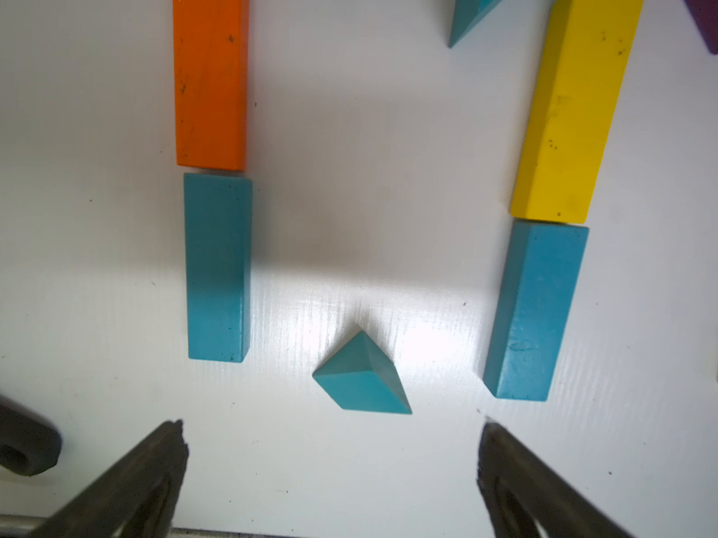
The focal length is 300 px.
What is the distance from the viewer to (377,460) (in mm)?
192

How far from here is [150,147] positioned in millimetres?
141

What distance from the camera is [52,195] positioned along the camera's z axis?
14.2cm

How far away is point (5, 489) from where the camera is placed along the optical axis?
17.6cm

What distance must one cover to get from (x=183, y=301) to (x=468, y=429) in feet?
0.603

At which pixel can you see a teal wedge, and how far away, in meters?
(360, 377), 0.143 meters

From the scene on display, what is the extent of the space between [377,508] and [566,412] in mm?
131

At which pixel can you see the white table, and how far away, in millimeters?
[41, 234], 145 millimeters

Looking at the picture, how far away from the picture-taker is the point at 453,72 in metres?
0.146

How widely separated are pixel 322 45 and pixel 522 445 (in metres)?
0.164

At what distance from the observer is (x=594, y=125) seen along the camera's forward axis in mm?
144

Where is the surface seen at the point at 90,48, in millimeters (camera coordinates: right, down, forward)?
(-127, -97, 130)

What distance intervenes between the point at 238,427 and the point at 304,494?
0.062 meters

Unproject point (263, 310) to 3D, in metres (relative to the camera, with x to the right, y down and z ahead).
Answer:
(-0.055, 0.022, 0.165)

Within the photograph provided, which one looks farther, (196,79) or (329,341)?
(329,341)

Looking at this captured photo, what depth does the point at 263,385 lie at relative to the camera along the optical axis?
175 millimetres

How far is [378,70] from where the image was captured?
14.3cm

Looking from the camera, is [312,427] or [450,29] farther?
[312,427]

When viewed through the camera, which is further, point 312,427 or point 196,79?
point 312,427
